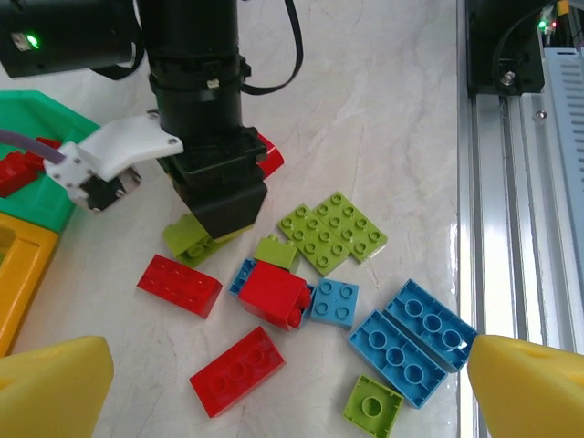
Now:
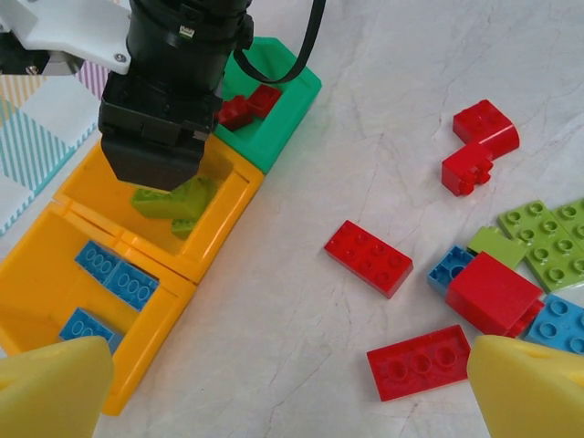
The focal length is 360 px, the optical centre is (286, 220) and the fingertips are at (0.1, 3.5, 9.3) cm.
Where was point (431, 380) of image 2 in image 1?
[249, 381]
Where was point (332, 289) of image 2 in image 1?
[152, 328]
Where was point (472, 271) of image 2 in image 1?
[253, 279]
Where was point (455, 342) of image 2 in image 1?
[260, 341]
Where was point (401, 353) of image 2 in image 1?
[220, 367]
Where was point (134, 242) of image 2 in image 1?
out of view
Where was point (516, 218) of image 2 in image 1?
[289, 223]
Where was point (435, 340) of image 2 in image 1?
[245, 345]
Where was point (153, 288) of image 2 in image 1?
out of view
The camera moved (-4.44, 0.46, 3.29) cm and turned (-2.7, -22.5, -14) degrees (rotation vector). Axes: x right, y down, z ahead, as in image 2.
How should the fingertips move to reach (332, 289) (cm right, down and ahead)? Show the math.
Same point in image 1: (152, 328)
Lens distortion: small
Without the rotation = (152, 328) rotated by (2.7, 22.5, 14) degrees = (280, 287)
Disparity in x = 280 - 332 = -52 px
Pixels from centre = 280 - 286 = -6 px
Depth = (focal length * move right - pixels from centre * move ahead) / disparity = (360 * (-4.44) - (-6) * 3.29) / (-52) = (-1598.4 - (-19.74)) / (-52) = -1578.66 / (-52) = 30.4 cm
Right of the camera = (x - centre x) * depth / focal length = (332 - 286) * 30.4 / 360 = 3.9 cm
Down from the camera = (y - centre y) * depth / focal length = (289 - 220) * 30.4 / 360 = 5.8 cm
Offset = (right, down, depth) - fingertips = (3.9, 5.8, 30.4) - (0.1, 3.5, 9.3) = (3.8, 2.3, 21.1) cm
Between the fingers? no
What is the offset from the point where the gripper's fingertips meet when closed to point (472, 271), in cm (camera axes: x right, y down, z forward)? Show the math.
Same point in image 1: (253, 279)
Lens distortion: small
Without the rotation = (253, 279) rotated by (2.7, 22.5, 14) degrees = (384, 271)
Disparity in x = 384 - 472 = -88 px
Pixels from centre = 384 - 286 = 98 px
Depth = (focal length * move right - pixels from centre * move ahead) / disparity = (360 * (-4.44) - 98 * 3.29) / (-88) = (-1598.4 - 322.42) / (-88) = -1920.82 / (-88) = 21.8 cm
Right of the camera = (x - centre x) * depth / focal length = (472 - 286) * 21.8 / 360 = 11.3 cm
Down from the camera = (y - centre y) * depth / focal length = (271 - 220) * 21.8 / 360 = 3.1 cm
Offset = (right, down, depth) - fingertips = (11.3, 3.1, 21.8) - (0.1, 3.5, 9.3) = (11.2, -0.4, 12.5) cm
Between the fingers? no
